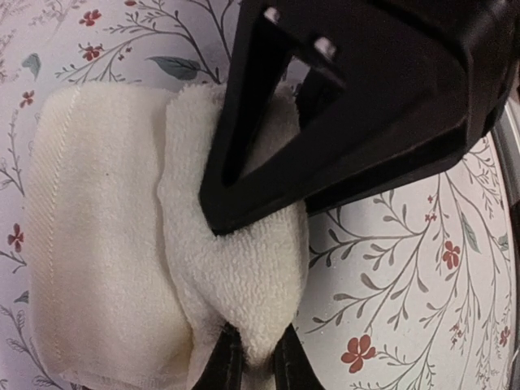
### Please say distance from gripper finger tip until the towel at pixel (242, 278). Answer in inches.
Approx. 1.2 in.

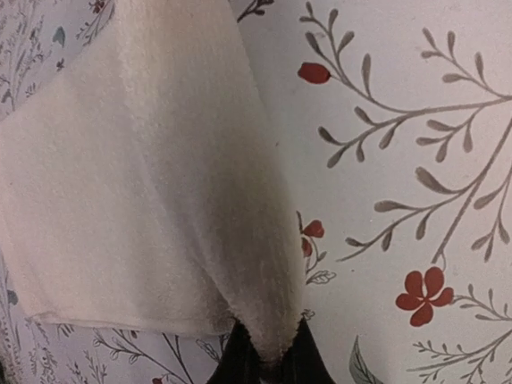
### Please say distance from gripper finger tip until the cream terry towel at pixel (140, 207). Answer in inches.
Approx. 2.7 in.

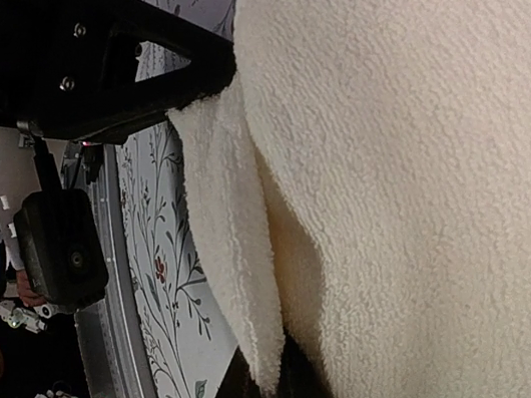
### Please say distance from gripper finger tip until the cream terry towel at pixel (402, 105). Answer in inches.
Approx. 3.0 in.

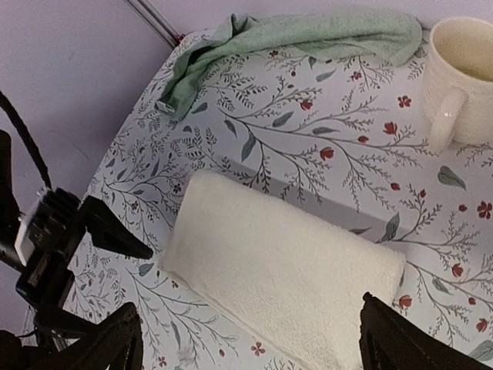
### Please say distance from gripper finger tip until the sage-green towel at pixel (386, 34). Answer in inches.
Approx. 13.3 in.

